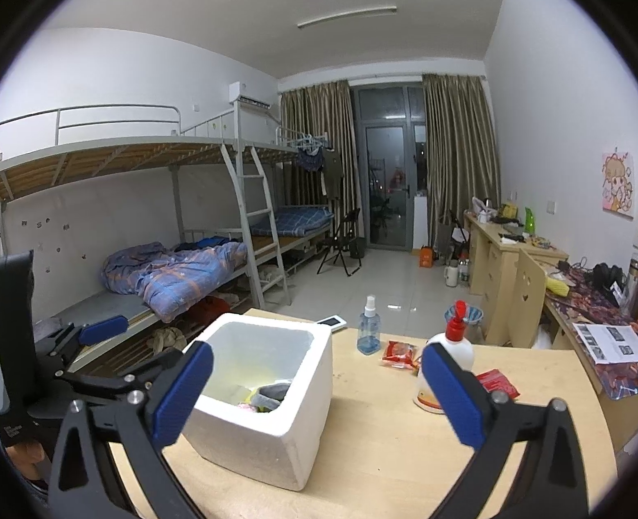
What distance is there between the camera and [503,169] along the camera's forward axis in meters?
2.46

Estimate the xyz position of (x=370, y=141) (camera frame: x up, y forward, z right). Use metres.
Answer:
(1.816, 3.516, 0.794)

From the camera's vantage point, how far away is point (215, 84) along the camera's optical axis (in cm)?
248.2

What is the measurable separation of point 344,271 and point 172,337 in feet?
7.05

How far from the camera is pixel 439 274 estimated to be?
111.47 inches

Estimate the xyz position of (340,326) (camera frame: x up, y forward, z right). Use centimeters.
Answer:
(-16.2, 59.1, 5.1)

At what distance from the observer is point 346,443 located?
11.57 inches

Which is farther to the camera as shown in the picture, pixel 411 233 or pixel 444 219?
pixel 411 233

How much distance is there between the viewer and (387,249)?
388.3cm

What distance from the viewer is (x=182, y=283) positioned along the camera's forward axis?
4.306ft

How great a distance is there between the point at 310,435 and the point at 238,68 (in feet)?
13.45

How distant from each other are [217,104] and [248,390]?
11.083 feet

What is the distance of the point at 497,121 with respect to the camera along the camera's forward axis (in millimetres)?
2369

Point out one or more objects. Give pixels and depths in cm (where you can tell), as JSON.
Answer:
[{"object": "box", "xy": [275, 443], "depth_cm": 17.0}, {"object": "grey sock", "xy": [275, 392], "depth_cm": 30.8}, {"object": "clear spray bottle", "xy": [369, 328]}]

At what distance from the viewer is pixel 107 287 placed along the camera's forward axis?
1495 millimetres

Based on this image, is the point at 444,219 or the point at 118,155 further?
the point at 444,219

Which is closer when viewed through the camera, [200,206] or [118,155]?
[118,155]

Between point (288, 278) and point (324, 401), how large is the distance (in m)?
2.70
